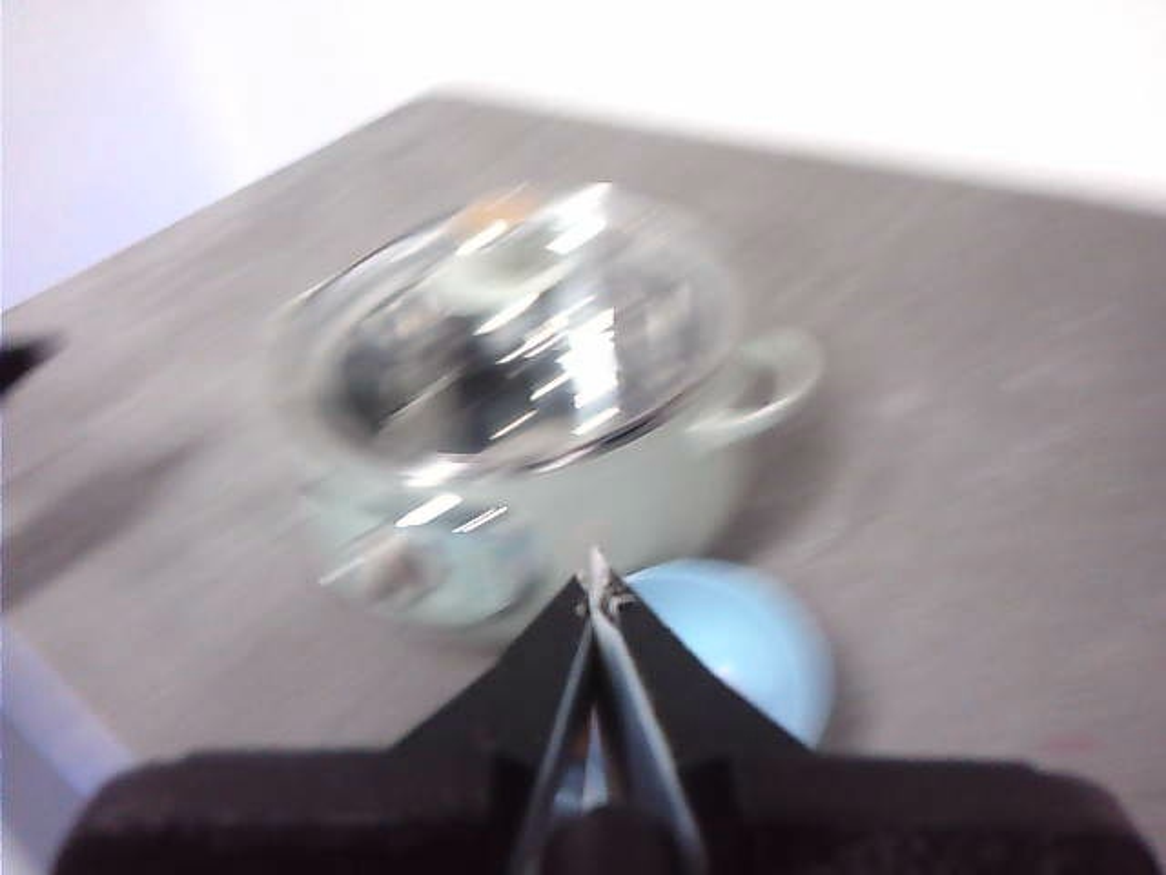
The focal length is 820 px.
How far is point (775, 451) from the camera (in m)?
0.530
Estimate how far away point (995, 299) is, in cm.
62.0
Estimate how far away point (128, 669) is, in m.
0.453
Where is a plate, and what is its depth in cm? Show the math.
Pixel: (738, 646)
Endpoints: (678, 560), (829, 711)
Span in pixels = √((829 - 678)² + (711 - 560)²) = 214 px
Actual span ≈ 10.3 cm
Distance = focal length × actual span / span in pixels = 820 × 10.3 / 214 = 39.5 cm
